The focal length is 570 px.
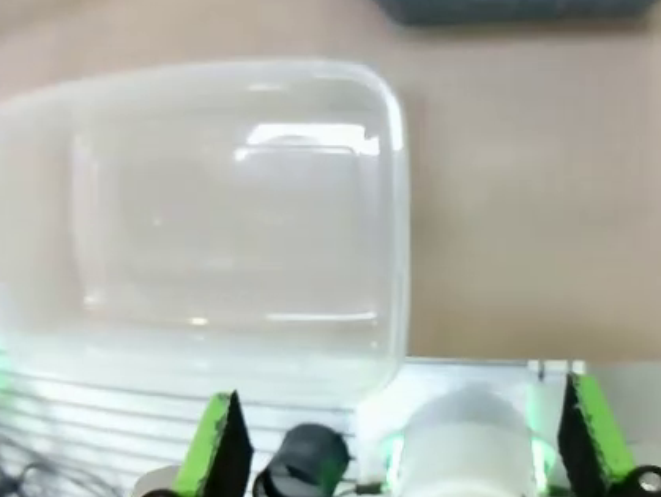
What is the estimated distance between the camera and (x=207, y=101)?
0.436 meters

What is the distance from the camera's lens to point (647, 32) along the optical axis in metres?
0.354

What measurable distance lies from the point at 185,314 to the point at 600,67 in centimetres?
37.8

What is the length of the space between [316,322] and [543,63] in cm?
25.8

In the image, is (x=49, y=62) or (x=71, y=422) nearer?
(x=49, y=62)

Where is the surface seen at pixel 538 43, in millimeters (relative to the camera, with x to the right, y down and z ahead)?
(147, -149, 374)

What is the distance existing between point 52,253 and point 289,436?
0.302 metres

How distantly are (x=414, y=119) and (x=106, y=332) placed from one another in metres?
0.320

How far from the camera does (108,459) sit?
0.690 metres

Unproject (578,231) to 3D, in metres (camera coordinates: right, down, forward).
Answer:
(0.178, -0.013, 0.387)

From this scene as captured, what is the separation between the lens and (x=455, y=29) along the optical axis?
0.387 meters

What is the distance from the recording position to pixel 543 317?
1.317ft

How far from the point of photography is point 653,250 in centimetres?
37.6

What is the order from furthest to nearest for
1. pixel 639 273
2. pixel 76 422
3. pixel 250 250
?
pixel 76 422, pixel 250 250, pixel 639 273

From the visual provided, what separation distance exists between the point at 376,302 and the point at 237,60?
214 millimetres

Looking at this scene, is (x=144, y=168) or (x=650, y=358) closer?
(x=650, y=358)

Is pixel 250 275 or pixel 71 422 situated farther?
pixel 71 422

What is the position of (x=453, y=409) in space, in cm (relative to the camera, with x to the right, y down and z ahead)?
(11.7, 15.6, 53.0)

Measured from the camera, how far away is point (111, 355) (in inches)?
17.57

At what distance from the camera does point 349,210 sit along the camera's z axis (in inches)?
16.62

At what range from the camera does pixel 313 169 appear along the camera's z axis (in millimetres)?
424

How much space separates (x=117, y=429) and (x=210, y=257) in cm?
36.3

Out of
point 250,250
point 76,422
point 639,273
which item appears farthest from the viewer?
point 76,422
